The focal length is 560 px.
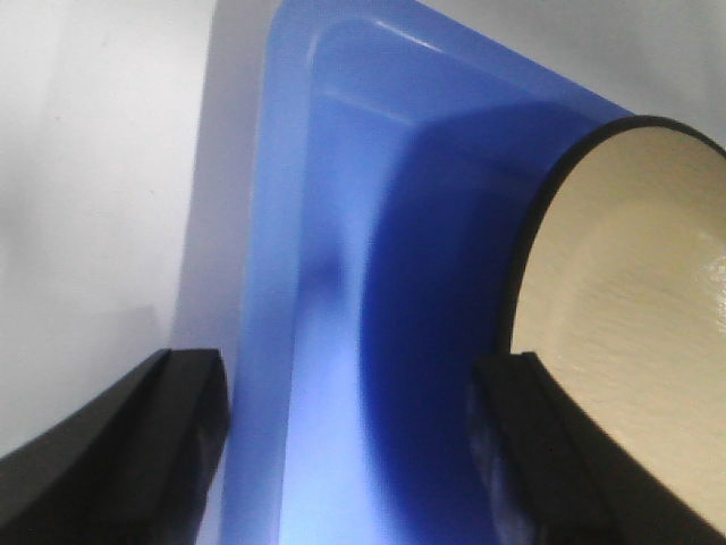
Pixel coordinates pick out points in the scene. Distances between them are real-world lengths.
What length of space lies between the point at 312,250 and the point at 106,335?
0.067m

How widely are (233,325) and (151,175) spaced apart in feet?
0.172

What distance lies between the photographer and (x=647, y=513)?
69 millimetres

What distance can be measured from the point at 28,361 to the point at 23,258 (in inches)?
1.07

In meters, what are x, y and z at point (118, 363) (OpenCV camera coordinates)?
(-0.065, 0.032, 0.158)

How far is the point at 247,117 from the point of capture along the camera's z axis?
193 mm

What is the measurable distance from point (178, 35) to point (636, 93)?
267mm

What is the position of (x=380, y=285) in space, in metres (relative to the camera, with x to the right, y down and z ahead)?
(0.011, 0.013, 0.199)

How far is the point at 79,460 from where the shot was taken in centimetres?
7.1

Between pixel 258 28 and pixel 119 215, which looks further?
pixel 258 28

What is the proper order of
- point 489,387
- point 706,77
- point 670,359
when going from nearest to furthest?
1. point 489,387
2. point 670,359
3. point 706,77

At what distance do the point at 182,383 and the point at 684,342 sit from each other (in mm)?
219

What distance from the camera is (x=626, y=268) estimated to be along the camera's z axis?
21.7 centimetres

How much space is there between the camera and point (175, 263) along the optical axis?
17.1 centimetres

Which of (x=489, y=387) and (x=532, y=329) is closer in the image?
(x=489, y=387)

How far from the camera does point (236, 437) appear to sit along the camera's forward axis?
130mm

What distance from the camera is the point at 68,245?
0.515 feet

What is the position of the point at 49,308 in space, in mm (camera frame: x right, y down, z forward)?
(-81, 16, 151)

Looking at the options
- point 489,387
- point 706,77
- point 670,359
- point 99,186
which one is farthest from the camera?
point 706,77

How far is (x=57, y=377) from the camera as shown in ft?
0.490

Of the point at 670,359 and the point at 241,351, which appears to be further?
the point at 670,359

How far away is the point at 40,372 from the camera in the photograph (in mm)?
147

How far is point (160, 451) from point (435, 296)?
0.470 ft
